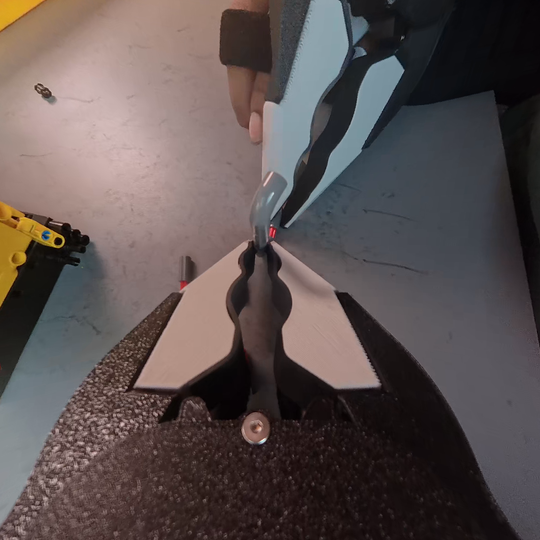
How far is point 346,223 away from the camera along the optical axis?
0.563 feet

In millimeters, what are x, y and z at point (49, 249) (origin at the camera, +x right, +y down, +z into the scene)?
(-129, -12, 141)

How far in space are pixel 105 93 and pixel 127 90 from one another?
0.017 meters

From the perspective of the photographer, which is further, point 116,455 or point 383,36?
point 383,36

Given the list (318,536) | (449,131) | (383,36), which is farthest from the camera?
(449,131)

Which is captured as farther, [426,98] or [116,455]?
[426,98]

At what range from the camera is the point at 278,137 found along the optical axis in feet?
0.406

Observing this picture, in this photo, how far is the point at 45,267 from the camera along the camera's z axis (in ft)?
0.459

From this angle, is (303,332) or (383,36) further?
(383,36)

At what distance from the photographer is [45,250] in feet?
0.456

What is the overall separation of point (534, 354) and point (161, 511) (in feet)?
0.680

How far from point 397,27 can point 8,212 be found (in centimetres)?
19.9

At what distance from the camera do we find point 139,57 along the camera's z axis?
207 mm

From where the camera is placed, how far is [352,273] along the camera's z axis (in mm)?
161

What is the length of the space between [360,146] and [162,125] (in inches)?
5.78

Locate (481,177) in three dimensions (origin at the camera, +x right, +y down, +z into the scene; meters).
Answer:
(0.155, -0.068, 0.186)

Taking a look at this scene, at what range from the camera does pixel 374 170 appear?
185mm

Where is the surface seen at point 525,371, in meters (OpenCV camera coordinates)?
(0.148, 0.059, 0.148)

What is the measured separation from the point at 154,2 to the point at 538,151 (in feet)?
1.102

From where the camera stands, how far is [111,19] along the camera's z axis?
0.218m

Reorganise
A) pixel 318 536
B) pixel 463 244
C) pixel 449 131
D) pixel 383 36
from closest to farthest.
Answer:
pixel 318 536 → pixel 383 36 → pixel 463 244 → pixel 449 131

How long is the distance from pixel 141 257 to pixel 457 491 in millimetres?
170

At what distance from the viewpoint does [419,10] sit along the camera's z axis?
11.4cm
